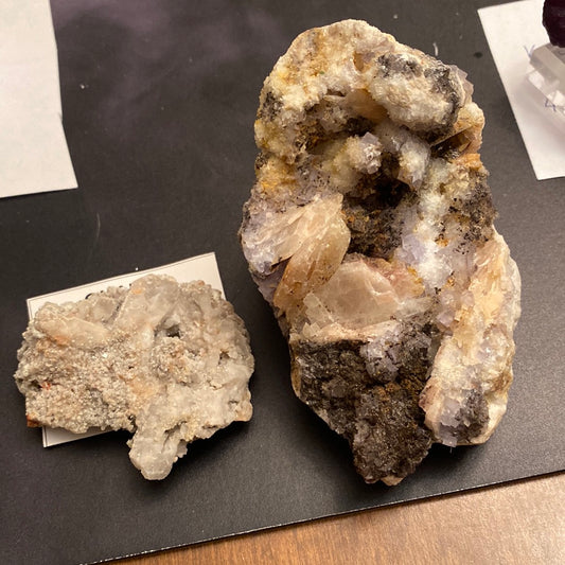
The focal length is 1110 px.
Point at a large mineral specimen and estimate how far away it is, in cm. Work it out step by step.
Location: (383, 246)
Endpoints: (338, 23), (421, 459)
Span in pixels = √((421 - 338)² + (459 - 23)²) = 444 px
Actual span ≈ 14.9 cm
Distance from the camera = focal length × actual span / span in pixels = 1110 × 14.9 / 444 = 37.2 cm
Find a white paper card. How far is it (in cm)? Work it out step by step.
Location: (81, 292)
Endpoints: (45, 427), (212, 253)
Span in pixels = √((212 - 45)² + (427 - 253)²) = 241 px
Actual span ≈ 9.8 cm
Distance from the camera = focal length × actual span / span in pixels = 1110 × 9.8 / 241 = 45.1 cm
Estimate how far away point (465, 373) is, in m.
0.37
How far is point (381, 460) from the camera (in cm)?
38.0
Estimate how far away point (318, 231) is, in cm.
36.7
